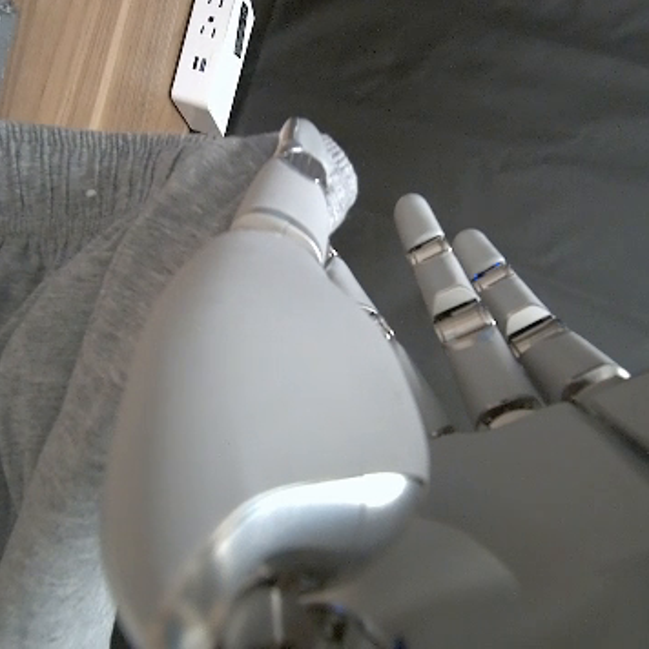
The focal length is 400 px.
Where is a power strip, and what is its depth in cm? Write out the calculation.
Position in the image: (221, 17)
Opposite edges: (180, 52), (241, 67)
Size in the image = √((241 − 180)² + (67 − 52)²) = 63 px
Actual size ≈ 6.9 cm
Depth = focal length × actual size ÷ size in the image = 400 × 6.9 ÷ 63 = 43.8 cm
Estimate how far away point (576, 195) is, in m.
0.451
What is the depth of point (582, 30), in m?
0.446
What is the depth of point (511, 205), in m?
0.456
